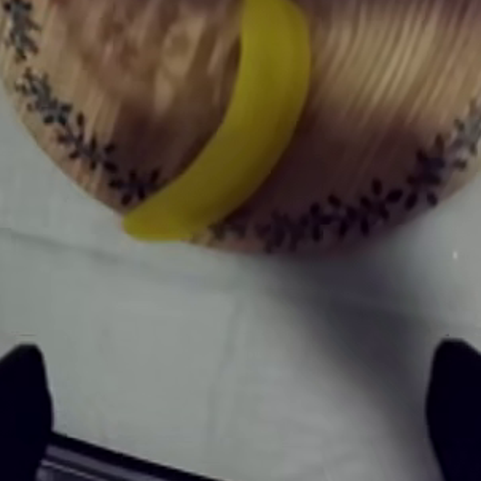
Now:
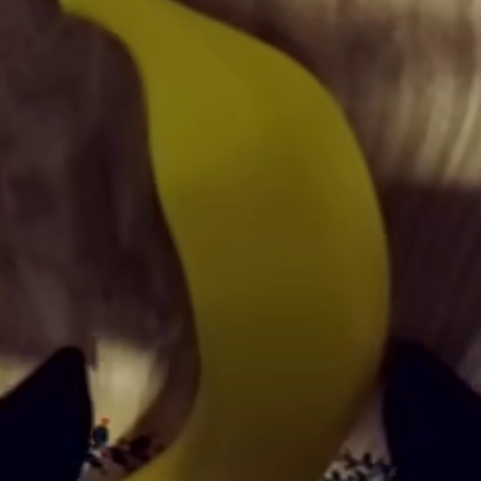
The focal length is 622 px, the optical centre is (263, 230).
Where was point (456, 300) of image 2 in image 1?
[338, 130]
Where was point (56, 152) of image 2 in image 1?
[197, 28]
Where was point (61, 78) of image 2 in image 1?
[210, 1]
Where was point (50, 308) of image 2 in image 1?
[161, 99]
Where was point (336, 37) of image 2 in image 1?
[311, 10]
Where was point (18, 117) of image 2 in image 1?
[188, 11]
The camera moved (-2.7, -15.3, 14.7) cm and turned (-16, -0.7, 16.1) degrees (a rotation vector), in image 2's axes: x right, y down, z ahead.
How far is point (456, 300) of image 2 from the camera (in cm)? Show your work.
In image 1: (338, 130)
Lens distortion: too large to triangulate
Estimated depth ≈ 12.7 cm
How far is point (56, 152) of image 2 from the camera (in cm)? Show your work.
In image 1: (197, 28)
Lens distortion: too large to triangulate
Estimated depth ≈ 11.8 cm
